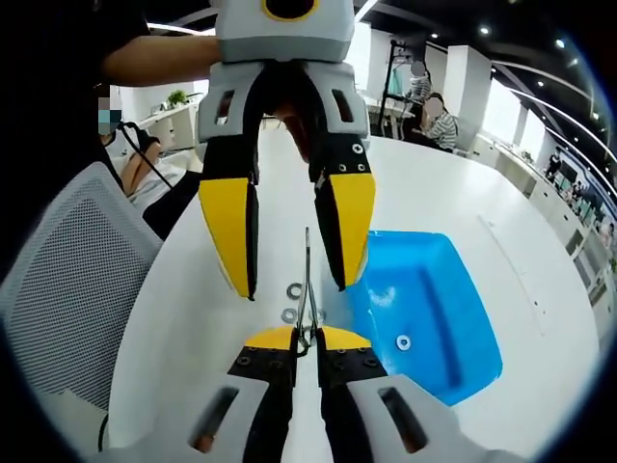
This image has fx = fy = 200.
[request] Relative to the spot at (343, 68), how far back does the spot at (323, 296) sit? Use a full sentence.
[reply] Depth-wise, the spot at (323, 296) exceeds the spot at (343, 68) by 10.9 centimetres.
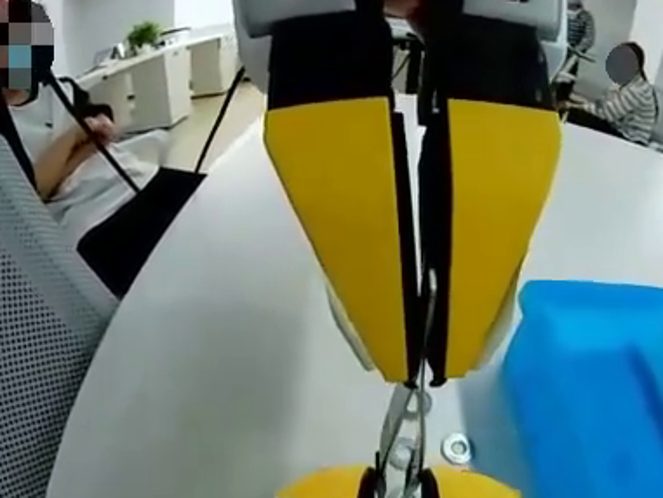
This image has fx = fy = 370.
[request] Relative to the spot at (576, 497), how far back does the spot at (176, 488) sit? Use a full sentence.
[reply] Depth-wise, the spot at (176, 488) exceeds the spot at (576, 497) by 4.5 centimetres.
